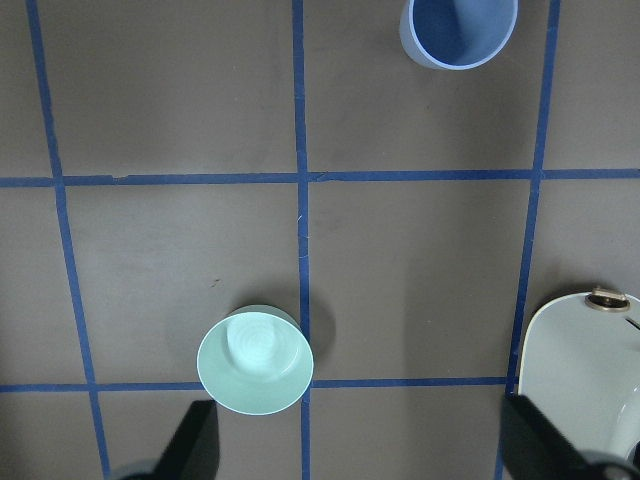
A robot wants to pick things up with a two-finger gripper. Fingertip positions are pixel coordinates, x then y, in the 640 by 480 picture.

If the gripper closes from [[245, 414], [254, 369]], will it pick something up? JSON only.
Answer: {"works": true}

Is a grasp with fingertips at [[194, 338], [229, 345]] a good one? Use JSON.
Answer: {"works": true}

